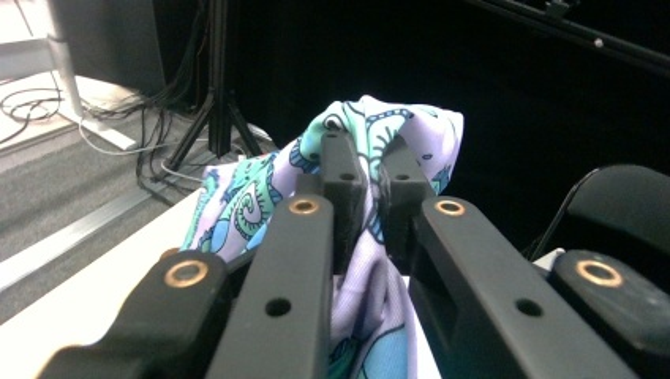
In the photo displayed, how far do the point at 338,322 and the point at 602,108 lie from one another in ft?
4.79

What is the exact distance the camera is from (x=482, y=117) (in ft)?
4.37

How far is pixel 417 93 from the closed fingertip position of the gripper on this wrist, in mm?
1368

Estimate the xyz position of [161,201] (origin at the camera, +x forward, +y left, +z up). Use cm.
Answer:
(152.1, 77.1, -5.1)

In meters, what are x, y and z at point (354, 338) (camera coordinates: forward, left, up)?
(0.095, -0.005, -0.041)

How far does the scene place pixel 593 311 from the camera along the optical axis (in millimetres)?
57

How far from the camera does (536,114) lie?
126.0cm

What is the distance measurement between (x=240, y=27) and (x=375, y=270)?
5.454 ft

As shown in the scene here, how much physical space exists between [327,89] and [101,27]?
1211mm

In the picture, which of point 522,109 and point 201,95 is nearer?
point 522,109

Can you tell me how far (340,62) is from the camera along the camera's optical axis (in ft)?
4.69

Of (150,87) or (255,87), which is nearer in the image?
(255,87)

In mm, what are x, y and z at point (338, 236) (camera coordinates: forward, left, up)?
(91, -1, -12)

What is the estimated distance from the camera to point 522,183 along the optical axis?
1.41 meters

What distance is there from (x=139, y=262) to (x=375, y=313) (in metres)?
0.52

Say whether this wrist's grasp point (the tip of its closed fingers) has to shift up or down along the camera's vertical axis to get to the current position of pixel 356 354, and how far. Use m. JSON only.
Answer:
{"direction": "down", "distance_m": 0.050}

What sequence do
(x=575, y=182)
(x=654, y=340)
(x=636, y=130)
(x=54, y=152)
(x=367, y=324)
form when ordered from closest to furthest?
(x=654, y=340)
(x=367, y=324)
(x=636, y=130)
(x=575, y=182)
(x=54, y=152)

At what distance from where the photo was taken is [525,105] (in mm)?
1255

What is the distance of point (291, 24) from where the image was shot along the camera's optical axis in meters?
1.42

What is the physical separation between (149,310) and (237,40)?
5.490ft

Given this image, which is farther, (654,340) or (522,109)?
(522,109)

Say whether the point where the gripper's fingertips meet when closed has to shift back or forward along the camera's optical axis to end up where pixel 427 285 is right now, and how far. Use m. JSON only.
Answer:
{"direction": "back", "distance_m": 0.025}

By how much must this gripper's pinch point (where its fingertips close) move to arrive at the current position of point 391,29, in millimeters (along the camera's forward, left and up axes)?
(1176, -205, 599)

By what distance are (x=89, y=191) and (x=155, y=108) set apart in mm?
790

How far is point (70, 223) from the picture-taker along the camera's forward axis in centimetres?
130.1

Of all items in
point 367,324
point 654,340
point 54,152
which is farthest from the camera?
point 54,152

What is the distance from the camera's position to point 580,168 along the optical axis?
4.273 ft
